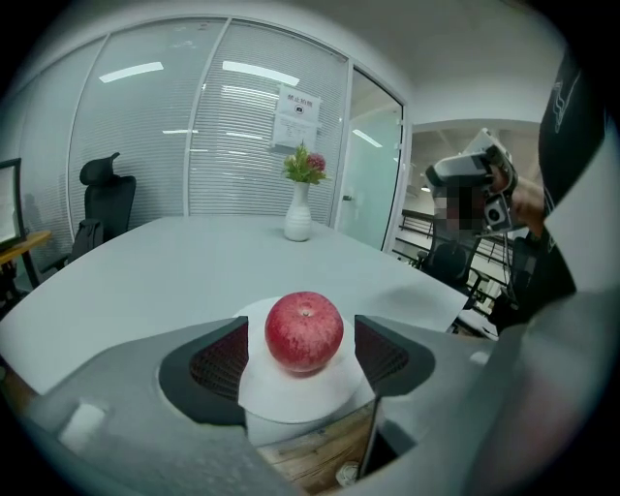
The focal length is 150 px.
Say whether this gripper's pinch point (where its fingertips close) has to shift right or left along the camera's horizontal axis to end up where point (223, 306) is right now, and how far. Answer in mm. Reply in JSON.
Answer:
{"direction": "left", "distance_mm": 133}

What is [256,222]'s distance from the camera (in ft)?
2.442

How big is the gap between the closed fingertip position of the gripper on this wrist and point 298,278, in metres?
0.182

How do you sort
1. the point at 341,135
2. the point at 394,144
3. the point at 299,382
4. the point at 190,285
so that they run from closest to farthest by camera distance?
the point at 299,382 < the point at 190,285 < the point at 341,135 < the point at 394,144

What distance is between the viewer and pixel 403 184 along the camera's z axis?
153.6 centimetres

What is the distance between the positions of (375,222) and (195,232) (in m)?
1.933

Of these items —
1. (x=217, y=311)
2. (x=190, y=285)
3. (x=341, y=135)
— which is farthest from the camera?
(x=341, y=135)

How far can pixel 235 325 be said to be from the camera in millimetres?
69

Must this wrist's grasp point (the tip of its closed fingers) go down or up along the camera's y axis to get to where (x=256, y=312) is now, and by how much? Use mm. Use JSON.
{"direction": "down", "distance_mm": 30}

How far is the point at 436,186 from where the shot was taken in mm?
131

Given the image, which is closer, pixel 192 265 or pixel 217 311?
pixel 217 311

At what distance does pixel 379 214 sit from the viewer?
1.793 metres

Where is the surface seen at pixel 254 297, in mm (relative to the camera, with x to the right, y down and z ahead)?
(-87, 82, 218)

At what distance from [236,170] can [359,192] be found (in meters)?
1.731

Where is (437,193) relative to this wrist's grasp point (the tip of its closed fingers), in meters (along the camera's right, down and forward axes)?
(0.152, -0.120, 0.031)

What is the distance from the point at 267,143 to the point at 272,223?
0.581 metres

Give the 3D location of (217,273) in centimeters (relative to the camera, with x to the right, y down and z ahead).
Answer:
(-18.5, 5.5, 26.6)

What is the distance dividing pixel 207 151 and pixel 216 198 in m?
0.305

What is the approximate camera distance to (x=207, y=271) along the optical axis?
0.872 feet

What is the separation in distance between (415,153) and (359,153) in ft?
3.024

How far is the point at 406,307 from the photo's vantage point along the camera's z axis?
224 millimetres

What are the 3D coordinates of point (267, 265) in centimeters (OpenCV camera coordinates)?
(-9.3, 4.4, 32.4)

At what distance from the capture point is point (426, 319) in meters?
0.194

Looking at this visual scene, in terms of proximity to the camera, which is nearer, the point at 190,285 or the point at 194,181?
the point at 190,285

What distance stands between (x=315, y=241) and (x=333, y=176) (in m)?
0.837

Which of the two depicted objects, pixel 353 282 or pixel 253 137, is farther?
pixel 253 137

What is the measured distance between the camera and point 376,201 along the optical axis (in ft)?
5.922
